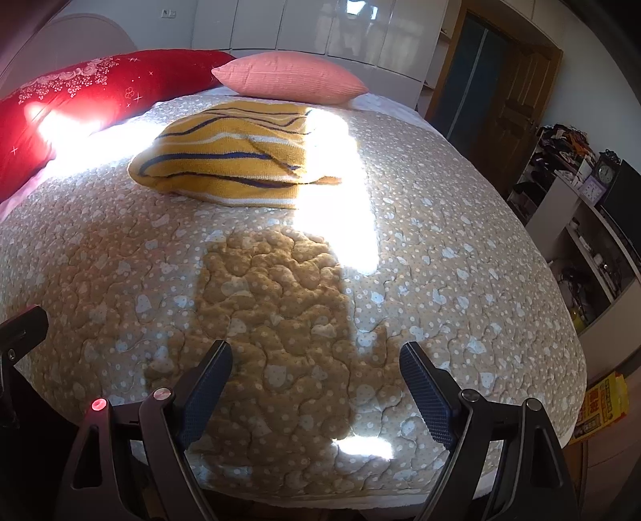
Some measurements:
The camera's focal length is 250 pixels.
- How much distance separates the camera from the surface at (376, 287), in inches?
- 7.0 in.
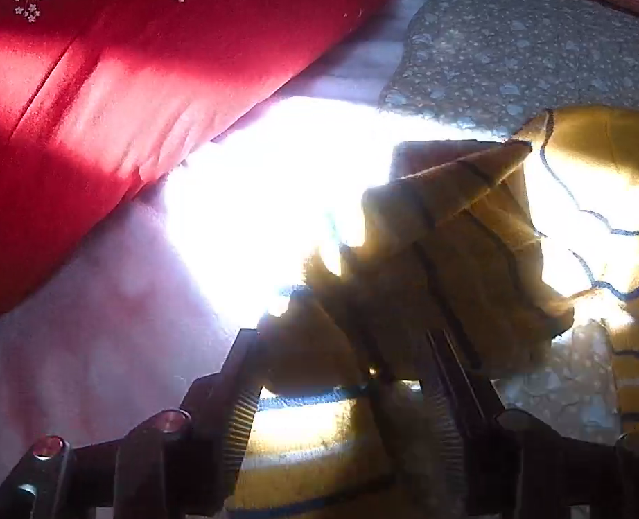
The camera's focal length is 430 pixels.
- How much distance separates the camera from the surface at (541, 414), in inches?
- 6.8 in.
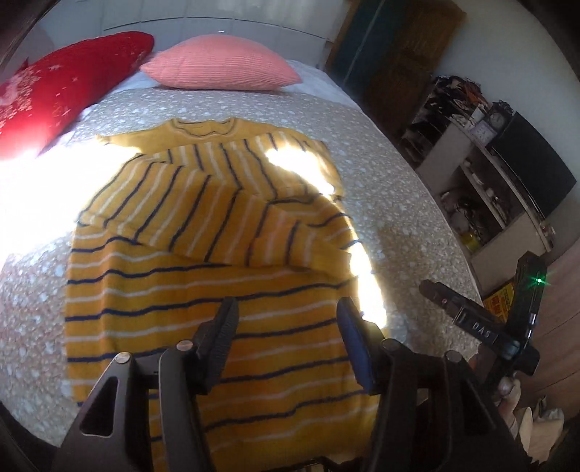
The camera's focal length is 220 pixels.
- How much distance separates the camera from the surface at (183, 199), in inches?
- 9.3 in.
